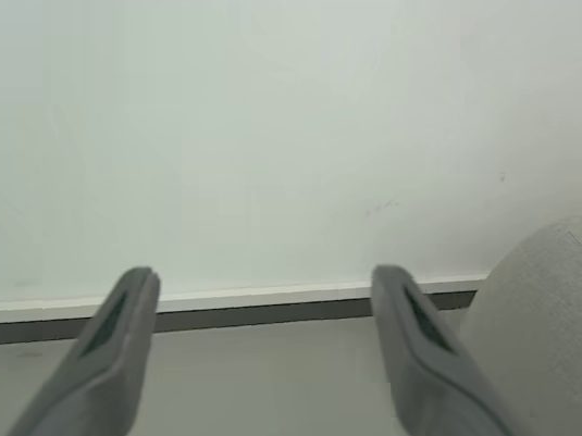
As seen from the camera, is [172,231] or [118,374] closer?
[118,374]

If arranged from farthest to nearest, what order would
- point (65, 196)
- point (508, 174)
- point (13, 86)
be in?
point (508, 174) > point (65, 196) > point (13, 86)

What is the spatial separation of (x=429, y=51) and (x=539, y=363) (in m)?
0.38

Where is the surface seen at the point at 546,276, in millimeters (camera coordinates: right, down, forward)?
(258, 60, 552)

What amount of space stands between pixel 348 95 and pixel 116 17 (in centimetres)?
28.5

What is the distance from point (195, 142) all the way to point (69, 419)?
583 millimetres

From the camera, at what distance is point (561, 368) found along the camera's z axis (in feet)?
1.69

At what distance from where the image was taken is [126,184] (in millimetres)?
635

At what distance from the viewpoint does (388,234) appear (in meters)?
0.81

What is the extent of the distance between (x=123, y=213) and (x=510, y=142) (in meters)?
0.55

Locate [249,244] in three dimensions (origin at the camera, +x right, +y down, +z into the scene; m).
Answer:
(-0.058, 0.037, 0.742)

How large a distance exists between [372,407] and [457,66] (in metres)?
0.46

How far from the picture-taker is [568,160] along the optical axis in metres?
0.84

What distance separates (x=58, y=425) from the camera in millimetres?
70

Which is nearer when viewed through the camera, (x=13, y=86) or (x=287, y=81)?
(x=13, y=86)

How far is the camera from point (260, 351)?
781 mm

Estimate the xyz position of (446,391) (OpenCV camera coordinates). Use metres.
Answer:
(0.023, 0.026, 0.079)

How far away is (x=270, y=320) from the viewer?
823mm

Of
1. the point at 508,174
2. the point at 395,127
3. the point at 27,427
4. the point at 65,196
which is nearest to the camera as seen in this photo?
the point at 27,427

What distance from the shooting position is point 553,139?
2.660 feet

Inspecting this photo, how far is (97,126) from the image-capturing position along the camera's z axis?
1.931ft

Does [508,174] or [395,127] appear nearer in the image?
[395,127]

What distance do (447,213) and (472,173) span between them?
7.0 centimetres
